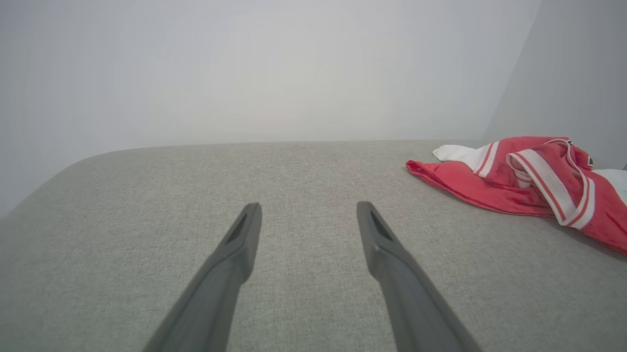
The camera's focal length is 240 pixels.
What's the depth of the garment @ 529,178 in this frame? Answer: 0.288 m
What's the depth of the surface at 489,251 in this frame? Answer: 0.223 m
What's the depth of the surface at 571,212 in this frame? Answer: 0.252 m
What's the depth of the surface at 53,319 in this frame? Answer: 0.170 m
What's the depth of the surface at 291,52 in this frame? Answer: 0.506 m
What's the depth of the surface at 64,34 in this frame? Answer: 0.400 m
